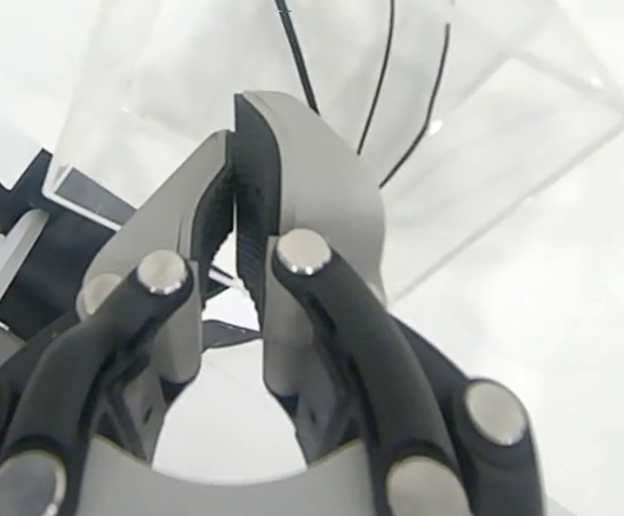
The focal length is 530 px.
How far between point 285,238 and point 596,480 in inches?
9.96

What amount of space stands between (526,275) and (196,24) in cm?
13.5

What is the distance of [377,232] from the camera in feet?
0.32

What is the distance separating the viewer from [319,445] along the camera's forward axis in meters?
0.09

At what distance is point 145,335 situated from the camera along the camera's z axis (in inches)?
3.08

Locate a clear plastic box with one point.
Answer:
(511, 41)

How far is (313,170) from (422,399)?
0.128 ft

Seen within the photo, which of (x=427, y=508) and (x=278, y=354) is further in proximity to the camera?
(x=278, y=354)

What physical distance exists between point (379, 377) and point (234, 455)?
2020mm

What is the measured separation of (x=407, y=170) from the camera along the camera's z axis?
0.16 m

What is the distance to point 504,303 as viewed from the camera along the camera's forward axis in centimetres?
20.4

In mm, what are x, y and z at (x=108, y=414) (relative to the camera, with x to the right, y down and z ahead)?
(-28, 20, 74)

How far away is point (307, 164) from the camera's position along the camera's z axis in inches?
3.67

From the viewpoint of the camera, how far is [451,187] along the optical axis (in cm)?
16.7

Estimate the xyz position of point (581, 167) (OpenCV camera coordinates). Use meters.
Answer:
(0.073, -0.027, 0.156)

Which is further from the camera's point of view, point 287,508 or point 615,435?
point 615,435

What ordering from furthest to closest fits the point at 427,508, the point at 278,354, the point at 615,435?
the point at 615,435, the point at 278,354, the point at 427,508

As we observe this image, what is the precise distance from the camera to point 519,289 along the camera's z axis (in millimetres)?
198
